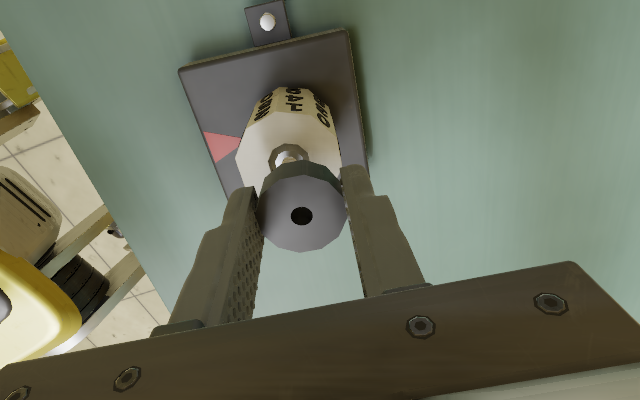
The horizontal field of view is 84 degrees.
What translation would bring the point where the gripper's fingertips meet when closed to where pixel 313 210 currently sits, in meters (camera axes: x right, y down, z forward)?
(0.005, 0.006, -0.015)

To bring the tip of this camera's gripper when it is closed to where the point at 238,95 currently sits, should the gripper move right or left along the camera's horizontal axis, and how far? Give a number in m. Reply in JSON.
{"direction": "left", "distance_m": 0.042}

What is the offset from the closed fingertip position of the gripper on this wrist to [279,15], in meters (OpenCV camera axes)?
(-0.016, -0.108, 0.058)

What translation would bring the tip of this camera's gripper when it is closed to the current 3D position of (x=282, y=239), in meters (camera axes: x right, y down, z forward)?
(-0.007, 0.018, -0.009)

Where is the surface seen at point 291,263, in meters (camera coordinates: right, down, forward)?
(-0.025, 0.056, 0.312)

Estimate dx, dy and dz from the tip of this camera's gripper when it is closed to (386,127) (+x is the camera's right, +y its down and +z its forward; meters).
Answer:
(0.056, -0.050, 0.101)

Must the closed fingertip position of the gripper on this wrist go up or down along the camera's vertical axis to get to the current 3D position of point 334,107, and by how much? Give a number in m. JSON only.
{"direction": "up", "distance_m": 0.056}

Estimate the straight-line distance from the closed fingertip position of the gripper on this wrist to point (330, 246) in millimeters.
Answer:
159

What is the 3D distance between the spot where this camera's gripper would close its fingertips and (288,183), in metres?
0.022

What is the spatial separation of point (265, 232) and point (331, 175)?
0.114 ft

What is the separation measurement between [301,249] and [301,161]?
0.036 metres

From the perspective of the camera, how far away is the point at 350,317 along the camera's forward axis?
0.204ft

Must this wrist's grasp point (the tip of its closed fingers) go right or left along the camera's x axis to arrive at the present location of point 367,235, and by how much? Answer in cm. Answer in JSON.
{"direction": "right", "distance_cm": 2.2}

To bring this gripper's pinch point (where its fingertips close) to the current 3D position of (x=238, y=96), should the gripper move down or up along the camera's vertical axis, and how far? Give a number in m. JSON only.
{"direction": "up", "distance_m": 0.061}

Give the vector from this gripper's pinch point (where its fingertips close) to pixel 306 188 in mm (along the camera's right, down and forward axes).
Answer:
(3, -3, -20)

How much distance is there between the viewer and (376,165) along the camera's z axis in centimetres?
26.8

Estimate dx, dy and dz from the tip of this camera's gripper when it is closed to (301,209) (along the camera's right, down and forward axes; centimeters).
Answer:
(0.0, 0.6, -0.1)

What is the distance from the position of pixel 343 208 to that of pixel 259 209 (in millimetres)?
32

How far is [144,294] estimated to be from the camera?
1.445 meters

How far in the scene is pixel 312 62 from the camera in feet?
0.680
